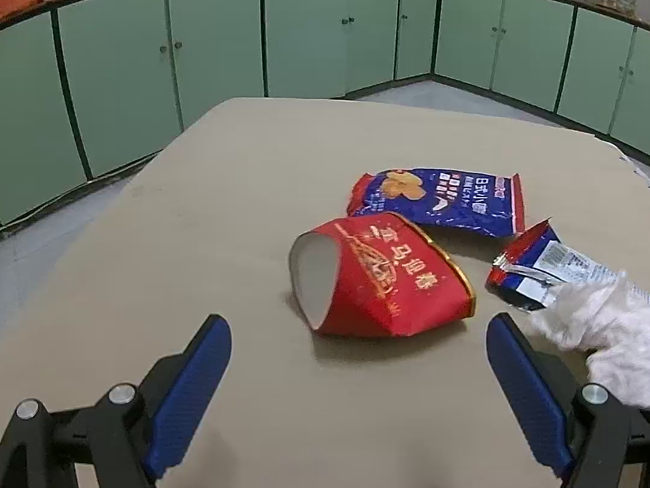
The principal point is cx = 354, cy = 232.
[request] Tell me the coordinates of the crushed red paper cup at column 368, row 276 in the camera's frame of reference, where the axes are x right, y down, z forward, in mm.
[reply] [3, 25, 177]
